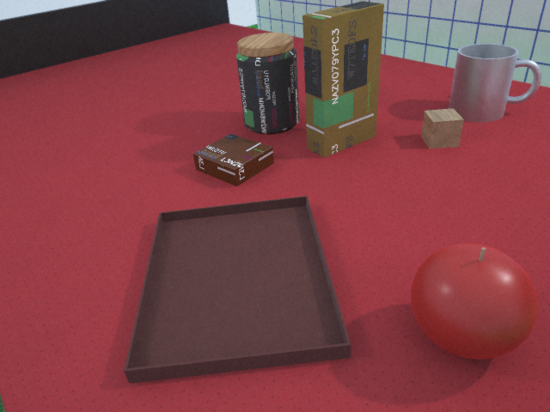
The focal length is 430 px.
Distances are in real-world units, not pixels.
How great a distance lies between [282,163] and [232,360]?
323 millimetres

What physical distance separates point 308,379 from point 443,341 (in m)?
0.099

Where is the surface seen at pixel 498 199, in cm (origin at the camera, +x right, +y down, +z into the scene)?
(24.5, -0.7, 48.5)

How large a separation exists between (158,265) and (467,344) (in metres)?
0.281

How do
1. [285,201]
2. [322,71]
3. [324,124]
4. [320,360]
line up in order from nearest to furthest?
[320,360]
[285,201]
[322,71]
[324,124]

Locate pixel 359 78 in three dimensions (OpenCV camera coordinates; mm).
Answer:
(110, -166, 566)

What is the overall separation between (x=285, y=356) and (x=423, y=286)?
0.112 m

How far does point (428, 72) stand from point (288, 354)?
2.304 ft

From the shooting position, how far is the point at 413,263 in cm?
41.1

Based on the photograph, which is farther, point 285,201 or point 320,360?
point 285,201

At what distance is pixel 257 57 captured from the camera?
23.77 inches

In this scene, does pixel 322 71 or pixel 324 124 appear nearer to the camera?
pixel 322 71

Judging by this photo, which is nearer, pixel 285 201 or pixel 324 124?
pixel 285 201

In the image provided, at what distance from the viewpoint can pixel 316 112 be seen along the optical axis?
0.569 metres

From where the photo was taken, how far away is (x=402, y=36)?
3.512ft

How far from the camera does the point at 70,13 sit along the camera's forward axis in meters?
1.101

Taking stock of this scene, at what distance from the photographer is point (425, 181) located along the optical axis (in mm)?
526

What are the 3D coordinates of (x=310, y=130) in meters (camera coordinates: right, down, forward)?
(0.049, -0.104, 0.595)

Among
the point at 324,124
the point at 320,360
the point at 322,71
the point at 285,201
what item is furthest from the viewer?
the point at 324,124

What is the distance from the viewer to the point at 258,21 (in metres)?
1.481

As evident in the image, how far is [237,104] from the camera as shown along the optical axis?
787 mm

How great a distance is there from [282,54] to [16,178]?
0.420 metres

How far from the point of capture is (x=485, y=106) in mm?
634
